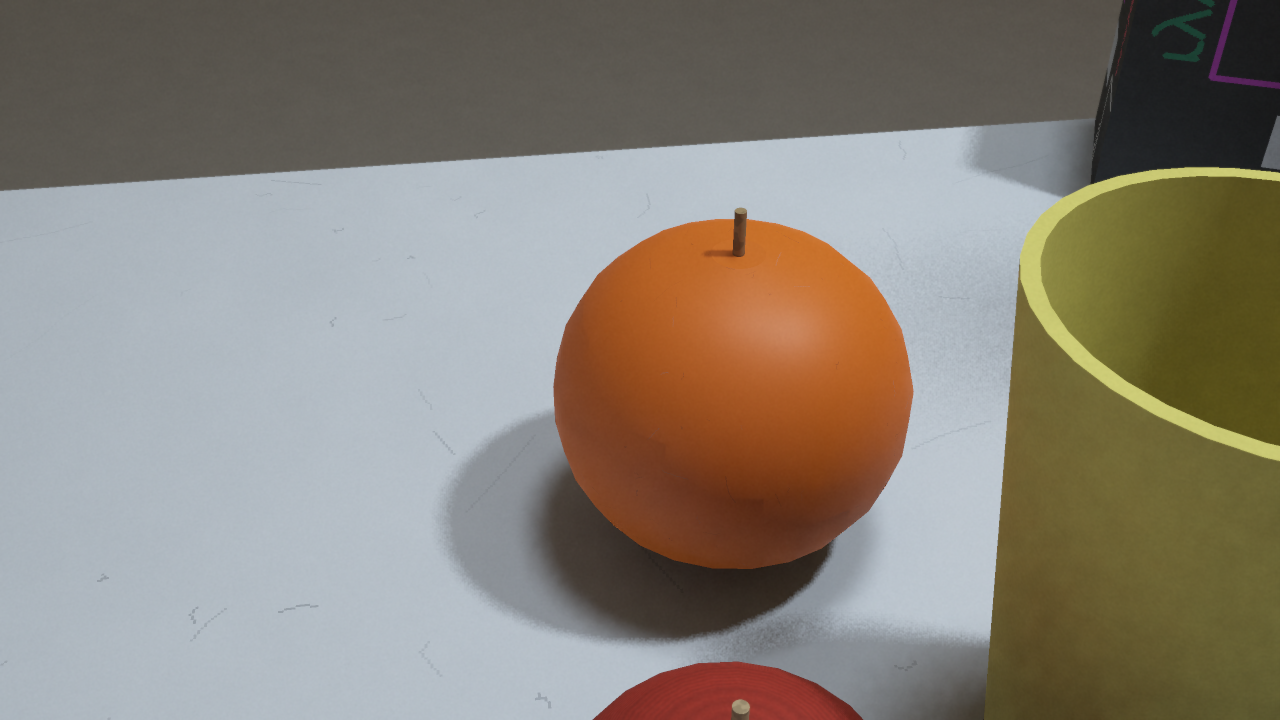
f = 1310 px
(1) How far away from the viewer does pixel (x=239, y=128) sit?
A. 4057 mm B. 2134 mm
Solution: B
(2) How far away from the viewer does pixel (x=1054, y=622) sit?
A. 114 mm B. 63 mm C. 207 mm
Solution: C
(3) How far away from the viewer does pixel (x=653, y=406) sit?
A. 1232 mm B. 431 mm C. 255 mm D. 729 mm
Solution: C
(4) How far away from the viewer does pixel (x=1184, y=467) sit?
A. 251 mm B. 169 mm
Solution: B
